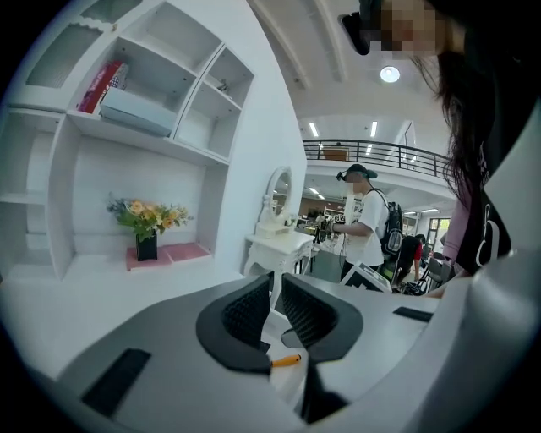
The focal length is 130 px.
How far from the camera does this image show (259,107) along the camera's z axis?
996 millimetres

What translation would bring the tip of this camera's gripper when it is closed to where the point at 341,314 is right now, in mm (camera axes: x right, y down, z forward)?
(28, -2, -58)

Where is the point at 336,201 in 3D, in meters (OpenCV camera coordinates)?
(2.517, -0.511, 4.709)

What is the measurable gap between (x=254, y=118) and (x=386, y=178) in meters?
4.174

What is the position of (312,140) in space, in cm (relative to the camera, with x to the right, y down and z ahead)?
(151.8, -278.6, 430.9)

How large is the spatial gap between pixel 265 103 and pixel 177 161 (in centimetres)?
105.2

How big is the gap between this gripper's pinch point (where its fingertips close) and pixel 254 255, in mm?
1156

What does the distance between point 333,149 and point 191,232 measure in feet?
16.254

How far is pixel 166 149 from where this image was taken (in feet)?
1.418

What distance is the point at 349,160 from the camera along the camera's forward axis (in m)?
3.807

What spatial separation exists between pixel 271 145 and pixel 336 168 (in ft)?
10.699

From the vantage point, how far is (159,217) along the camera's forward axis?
34.5cm

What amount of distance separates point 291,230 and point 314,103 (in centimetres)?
492.7

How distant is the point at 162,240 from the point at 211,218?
1.020ft

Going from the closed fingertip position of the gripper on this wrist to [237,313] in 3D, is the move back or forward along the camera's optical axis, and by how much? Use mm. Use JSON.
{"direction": "back", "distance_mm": 43}

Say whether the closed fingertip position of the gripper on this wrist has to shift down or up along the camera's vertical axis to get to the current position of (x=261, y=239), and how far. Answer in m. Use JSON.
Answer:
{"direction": "down", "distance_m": 0.193}

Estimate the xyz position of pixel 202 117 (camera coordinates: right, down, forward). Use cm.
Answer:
(-42.8, -59.7, 61.9)

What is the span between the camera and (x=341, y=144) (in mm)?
3955

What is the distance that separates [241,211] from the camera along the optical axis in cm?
112.4

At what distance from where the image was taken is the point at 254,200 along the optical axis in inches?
49.15

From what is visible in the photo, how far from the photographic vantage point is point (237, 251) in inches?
46.27

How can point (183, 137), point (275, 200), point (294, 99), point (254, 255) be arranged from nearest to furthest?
1. point (183, 137)
2. point (254, 255)
3. point (275, 200)
4. point (294, 99)

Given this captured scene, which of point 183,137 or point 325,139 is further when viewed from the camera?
point 325,139

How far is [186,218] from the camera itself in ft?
1.538

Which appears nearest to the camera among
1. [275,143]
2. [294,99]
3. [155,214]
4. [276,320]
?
[155,214]

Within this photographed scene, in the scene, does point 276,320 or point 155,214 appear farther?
point 276,320

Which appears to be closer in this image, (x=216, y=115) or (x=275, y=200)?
(x=216, y=115)
